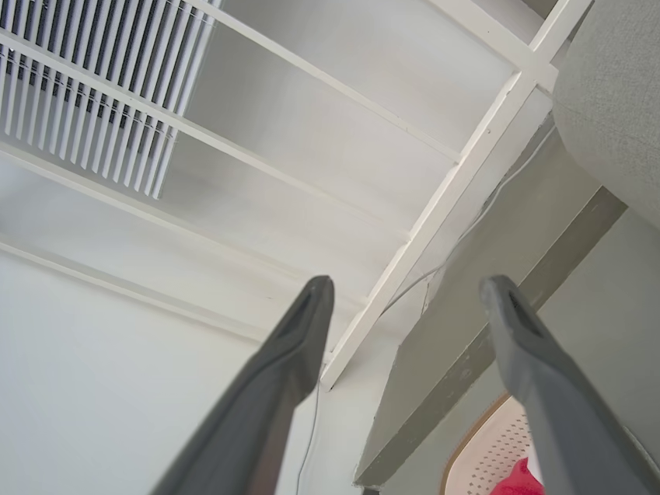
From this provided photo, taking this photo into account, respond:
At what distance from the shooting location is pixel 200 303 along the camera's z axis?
94.8 cm

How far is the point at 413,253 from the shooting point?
78.1cm

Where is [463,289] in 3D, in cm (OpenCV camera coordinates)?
(30.9, 9.7, 84.1)

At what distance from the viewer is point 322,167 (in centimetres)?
98.3

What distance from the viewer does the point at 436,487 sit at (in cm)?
74.1

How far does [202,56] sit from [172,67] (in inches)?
2.32

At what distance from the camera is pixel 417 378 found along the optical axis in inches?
34.15

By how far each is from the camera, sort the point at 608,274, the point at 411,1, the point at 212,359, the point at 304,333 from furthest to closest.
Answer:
1. the point at 212,359
2. the point at 411,1
3. the point at 608,274
4. the point at 304,333

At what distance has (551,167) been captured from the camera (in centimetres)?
71.1

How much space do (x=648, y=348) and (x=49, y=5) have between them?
3.437ft

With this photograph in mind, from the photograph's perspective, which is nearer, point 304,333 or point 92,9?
point 304,333

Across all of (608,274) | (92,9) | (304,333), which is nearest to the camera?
(304,333)

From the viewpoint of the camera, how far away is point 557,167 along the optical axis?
27.18 inches

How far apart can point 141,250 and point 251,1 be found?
1.955 feet

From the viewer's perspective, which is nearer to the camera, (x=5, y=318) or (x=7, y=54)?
(x=7, y=54)

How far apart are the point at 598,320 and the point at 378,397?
623 mm

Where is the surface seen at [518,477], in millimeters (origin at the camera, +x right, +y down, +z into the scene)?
(253, 313, 468)

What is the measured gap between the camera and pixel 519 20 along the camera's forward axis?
31.28 inches

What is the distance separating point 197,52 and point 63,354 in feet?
2.179

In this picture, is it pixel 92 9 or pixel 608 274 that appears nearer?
pixel 608 274

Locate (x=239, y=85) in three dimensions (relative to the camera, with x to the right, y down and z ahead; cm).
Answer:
(-20.1, -36.6, 90.8)

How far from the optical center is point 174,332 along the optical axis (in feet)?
3.025

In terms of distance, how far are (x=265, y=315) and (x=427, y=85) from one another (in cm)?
67.9
